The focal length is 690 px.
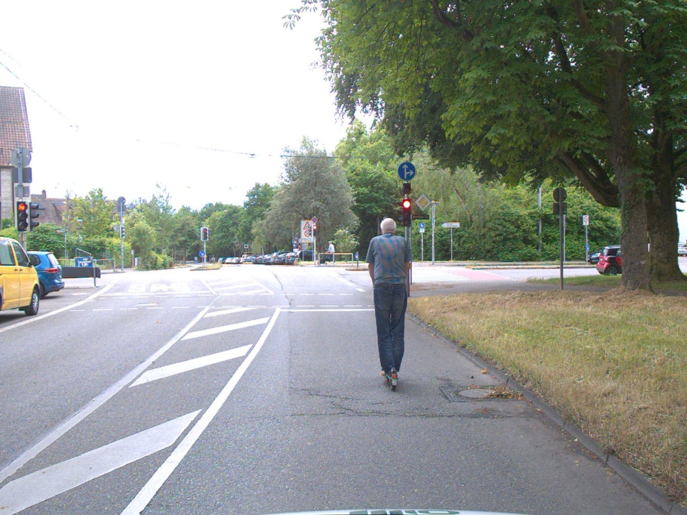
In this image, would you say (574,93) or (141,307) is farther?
(141,307)

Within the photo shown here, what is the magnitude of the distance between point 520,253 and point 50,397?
48.5 metres

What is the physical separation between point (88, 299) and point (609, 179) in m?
18.5

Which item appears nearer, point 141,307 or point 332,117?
point 141,307

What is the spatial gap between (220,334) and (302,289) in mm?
13583

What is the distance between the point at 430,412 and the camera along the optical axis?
6.79 m

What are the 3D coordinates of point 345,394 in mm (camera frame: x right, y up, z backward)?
(26, -1409, -7495)

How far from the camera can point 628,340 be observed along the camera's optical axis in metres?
8.75

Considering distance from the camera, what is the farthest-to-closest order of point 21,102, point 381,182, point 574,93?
1. point 381,182
2. point 21,102
3. point 574,93

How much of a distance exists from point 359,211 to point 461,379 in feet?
218

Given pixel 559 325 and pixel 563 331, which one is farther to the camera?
pixel 559 325

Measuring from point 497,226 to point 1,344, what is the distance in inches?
1736

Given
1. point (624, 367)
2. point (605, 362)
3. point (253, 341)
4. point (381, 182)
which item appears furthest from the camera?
point (381, 182)

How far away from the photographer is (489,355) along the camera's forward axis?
31.1ft

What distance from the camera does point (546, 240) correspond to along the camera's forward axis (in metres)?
54.3

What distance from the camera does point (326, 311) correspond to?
1830cm

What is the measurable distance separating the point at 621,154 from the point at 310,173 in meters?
48.1

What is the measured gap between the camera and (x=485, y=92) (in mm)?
14008

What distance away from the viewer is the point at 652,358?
7.38 meters

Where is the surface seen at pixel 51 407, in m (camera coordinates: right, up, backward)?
(-2.95, -1.45, -7.13)

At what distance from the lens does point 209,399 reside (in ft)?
24.4

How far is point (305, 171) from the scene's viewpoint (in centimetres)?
6223

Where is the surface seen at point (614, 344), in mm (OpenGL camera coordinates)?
(3382, -1041, -8554)
